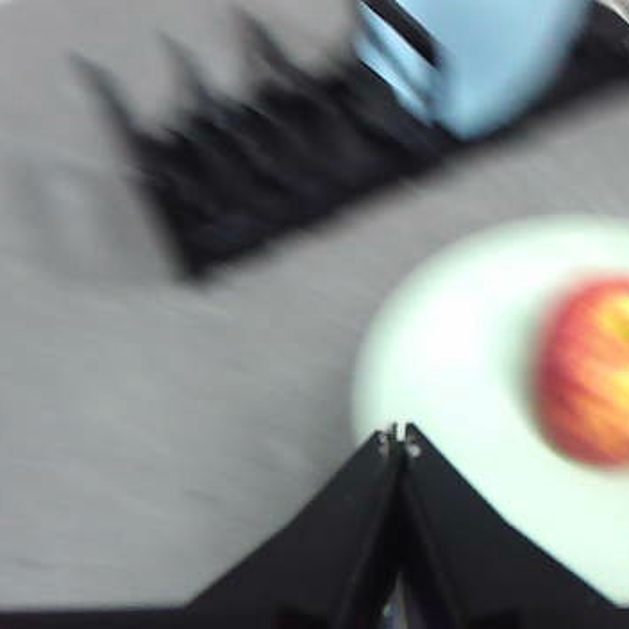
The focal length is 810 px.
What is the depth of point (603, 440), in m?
0.33
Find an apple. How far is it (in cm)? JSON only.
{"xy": [624, 370], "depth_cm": 32.9}
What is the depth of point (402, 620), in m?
0.32
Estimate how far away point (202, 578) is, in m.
0.34
